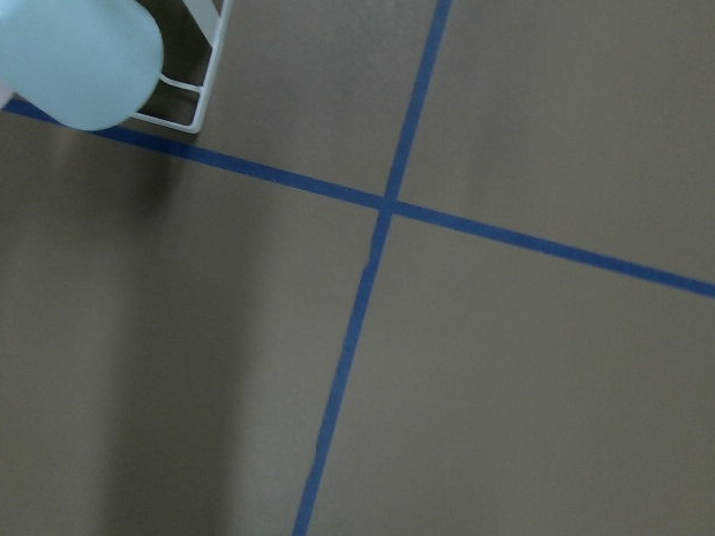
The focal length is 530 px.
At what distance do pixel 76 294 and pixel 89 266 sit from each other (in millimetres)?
21

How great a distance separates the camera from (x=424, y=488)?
38.6 cm

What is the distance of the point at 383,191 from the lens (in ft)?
1.220

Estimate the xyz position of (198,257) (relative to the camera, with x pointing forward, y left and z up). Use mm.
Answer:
(367, 109, 7)

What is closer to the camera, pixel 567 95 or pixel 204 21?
pixel 204 21

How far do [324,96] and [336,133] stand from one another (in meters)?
0.026

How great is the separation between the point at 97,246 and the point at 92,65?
156mm

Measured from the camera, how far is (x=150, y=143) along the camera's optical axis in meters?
0.360

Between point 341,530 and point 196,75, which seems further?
point 341,530

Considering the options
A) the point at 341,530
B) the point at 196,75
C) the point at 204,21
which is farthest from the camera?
the point at 341,530

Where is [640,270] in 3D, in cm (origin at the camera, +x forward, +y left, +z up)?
(38.5, -20.4, -0.2)

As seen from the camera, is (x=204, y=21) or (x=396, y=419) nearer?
(x=204, y=21)

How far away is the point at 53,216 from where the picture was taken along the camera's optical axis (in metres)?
0.359

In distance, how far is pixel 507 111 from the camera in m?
0.374

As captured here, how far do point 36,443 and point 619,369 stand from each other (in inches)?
16.42

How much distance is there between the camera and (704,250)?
0.388 metres

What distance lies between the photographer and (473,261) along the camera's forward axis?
378 millimetres

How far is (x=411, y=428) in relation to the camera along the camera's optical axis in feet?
1.255

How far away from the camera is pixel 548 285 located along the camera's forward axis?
15.06 inches

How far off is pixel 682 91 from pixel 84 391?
1.543 feet

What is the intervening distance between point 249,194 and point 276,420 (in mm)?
160

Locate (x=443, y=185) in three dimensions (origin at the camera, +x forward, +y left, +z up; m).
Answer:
(0.374, -0.060, 0.058)

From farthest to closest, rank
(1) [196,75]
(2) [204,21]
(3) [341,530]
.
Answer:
(3) [341,530]
(1) [196,75]
(2) [204,21]
